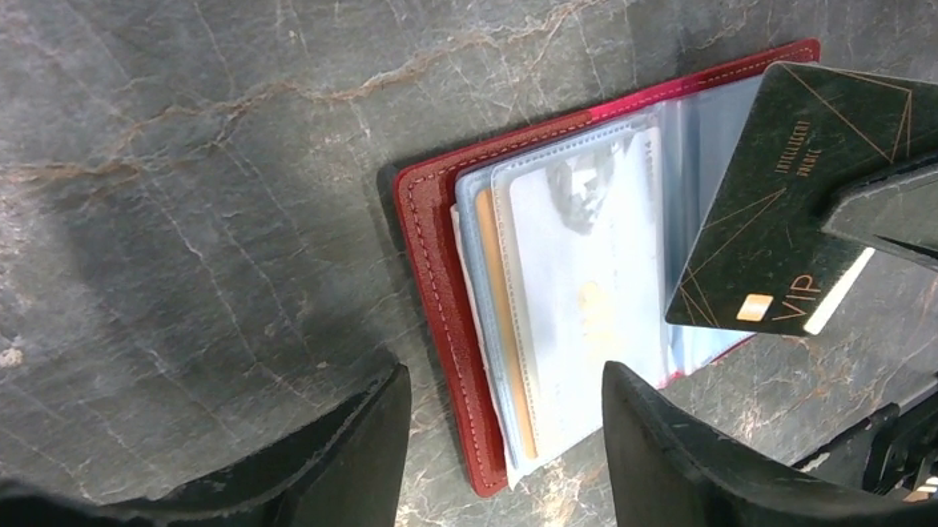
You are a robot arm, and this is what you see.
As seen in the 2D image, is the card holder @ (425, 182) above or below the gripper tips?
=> above
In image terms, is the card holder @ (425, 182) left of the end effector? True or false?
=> true
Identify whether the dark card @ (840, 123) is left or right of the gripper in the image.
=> right
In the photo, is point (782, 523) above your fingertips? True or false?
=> false
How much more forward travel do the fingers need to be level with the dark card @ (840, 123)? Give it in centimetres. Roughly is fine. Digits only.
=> 4
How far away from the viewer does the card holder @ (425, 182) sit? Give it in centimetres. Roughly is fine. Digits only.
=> 13
